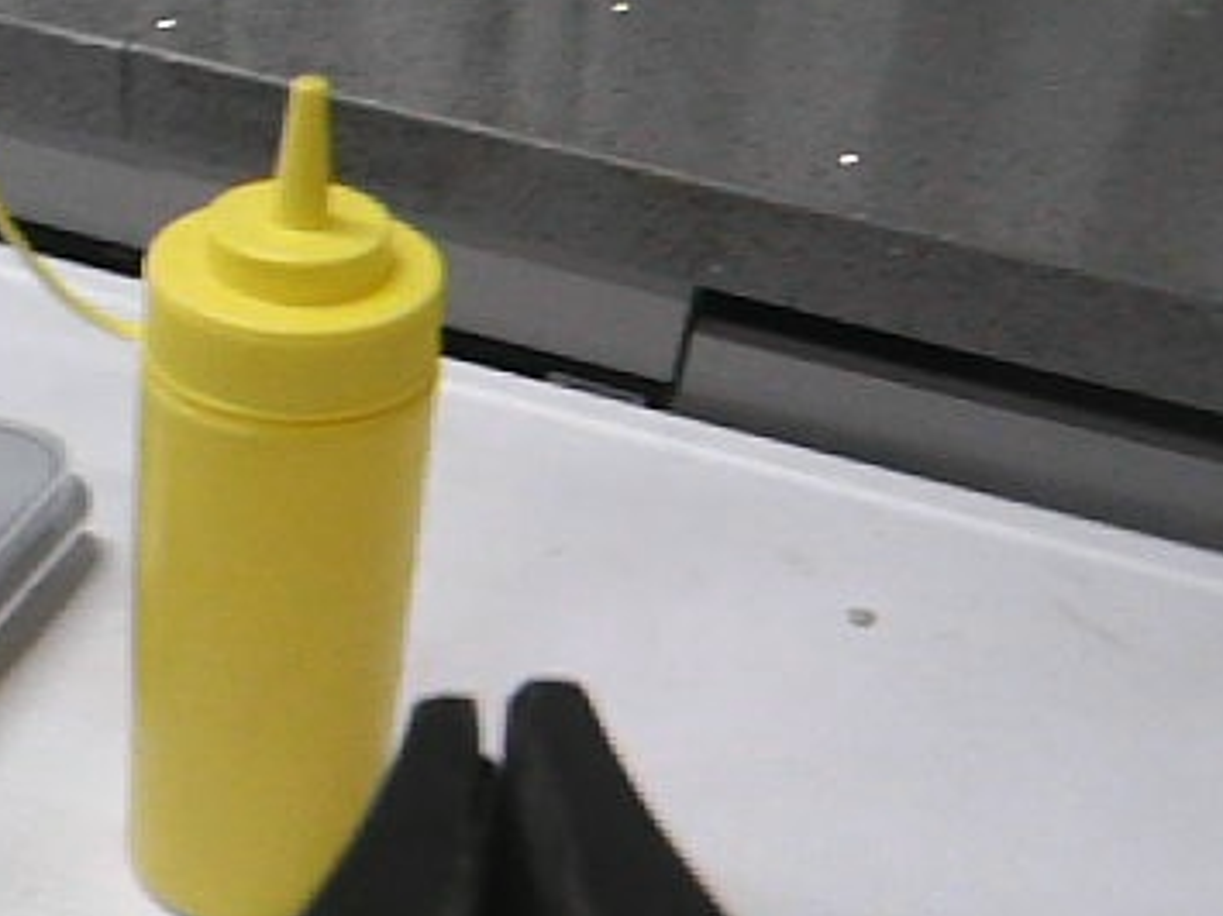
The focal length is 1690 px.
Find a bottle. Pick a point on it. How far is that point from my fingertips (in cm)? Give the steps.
Where the fingertips would meet: at (539, 821), depth: about 11.7 cm
Bottle: at (294, 301), depth: about 33.0 cm
Forward = object depth - fingertip depth = 33.0 - 11.7 = 21.3 cm
Right of the fingertips: about -4.2 cm
Down from the fingertips: about -4.3 cm
Total distance = sqrt(forward^2 + right^2 + down^2) = sqrt(21.3^2 + (-4.2)^2 + (-4.3)^2) = 22.1 cm
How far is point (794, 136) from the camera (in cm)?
62.1
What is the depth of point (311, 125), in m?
0.33
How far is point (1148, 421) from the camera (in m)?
0.60
